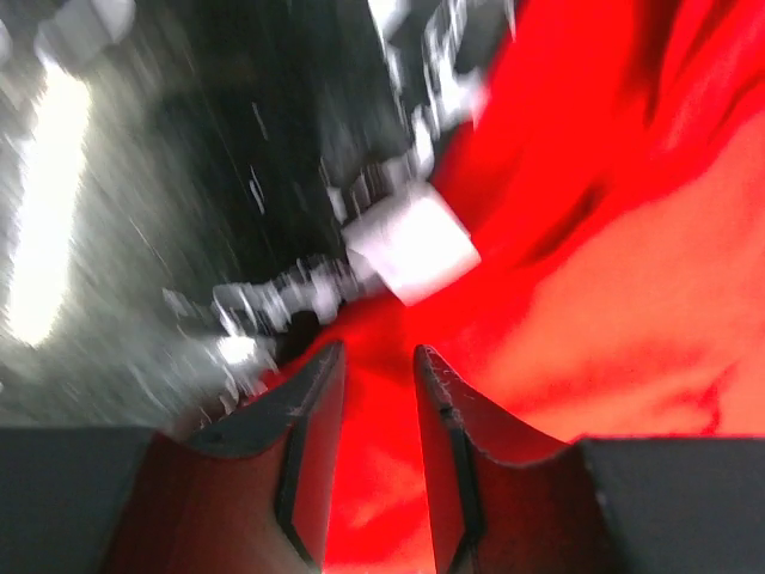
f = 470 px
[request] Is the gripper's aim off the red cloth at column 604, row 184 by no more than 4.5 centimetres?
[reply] no
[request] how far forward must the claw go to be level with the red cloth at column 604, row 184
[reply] 3.9 centimetres ahead.
